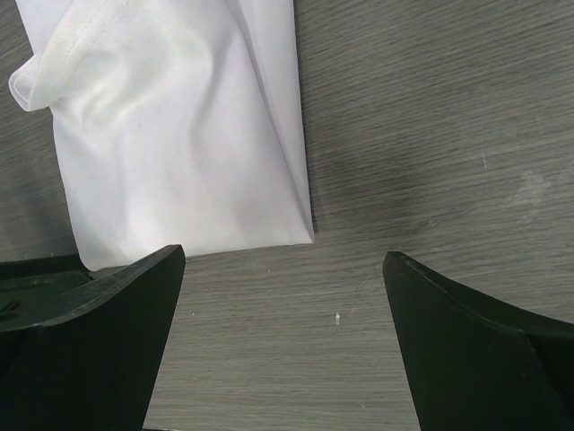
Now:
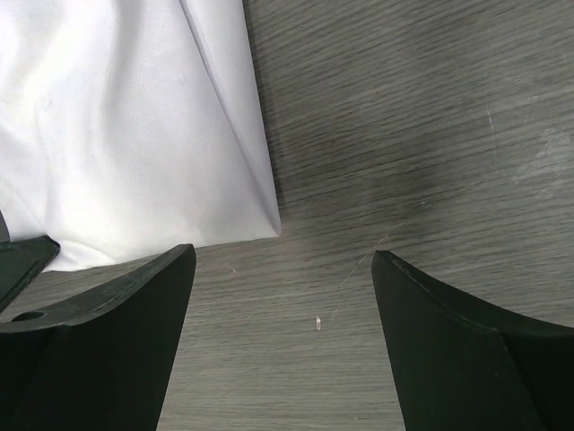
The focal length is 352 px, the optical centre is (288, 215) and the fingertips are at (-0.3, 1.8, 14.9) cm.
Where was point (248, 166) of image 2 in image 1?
[293, 184]
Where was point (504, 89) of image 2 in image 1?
[495, 139]
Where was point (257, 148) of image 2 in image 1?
[300, 169]
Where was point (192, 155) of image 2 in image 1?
[249, 172]
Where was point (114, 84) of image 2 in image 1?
[199, 115]
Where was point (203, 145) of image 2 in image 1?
[258, 164]
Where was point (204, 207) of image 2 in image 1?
[253, 215]
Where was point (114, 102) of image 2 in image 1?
[197, 129]
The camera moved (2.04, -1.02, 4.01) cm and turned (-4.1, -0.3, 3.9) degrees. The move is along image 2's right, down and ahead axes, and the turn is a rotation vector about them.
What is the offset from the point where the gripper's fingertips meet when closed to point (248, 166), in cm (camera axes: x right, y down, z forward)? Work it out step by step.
In image 1: (293, 184)
Lens distortion: small
With the camera's turn undone = (293, 184) rotated by (4.1, 0.3, -3.9) degrees = (292, 158)
Parallax in x = 292 - 248 = 44 px
Pixels from centre = 292 - 288 = 4 px
Depth = (focal length * move right - pixels from centre * move ahead) / parallax = (352 * 2.04 - 4 * 4.01) / 44 = (718.08 - 16.04) / 44 = 702.04 / 44 = 16.0 cm
Right of the camera = (x - centre x) * depth / focal length = (248 - 288) * 16.0 / 352 = -1.8 cm
Down from the camera = (y - centre y) * depth / focal length = (166 - 215) * 16.0 / 352 = -2.2 cm
Offset = (right, down, depth) - fingertips = (-1.8, -2.2, 16.0) - (-0.3, 1.8, 14.9) = (-1.5, -4.0, 1.1) cm
Between the fingers? no
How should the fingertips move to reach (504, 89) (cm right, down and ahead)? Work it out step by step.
In image 1: (495, 139)
Lens distortion: small
With the camera's turn undone = (495, 139) rotated by (4.1, 0.3, -3.9) degrees = (495, 97)
Parallax in x = 495 - 504 = -9 px, too small to triangulate
Depth ~ 13.0 cm
Right of the camera = (x - centre x) * depth / focal length = (504 - 288) * 13.0 / 352 = 8.0 cm
Down from the camera = (y - centre y) * depth / focal length = (89 - 215) * 13.0 / 352 = -4.7 cm
Offset = (right, down, depth) - fingertips = (8.0, -4.7, 13.0) - (-0.3, 1.8, 14.9) = (8.3, -6.5, -1.9) cm
Between the fingers? no
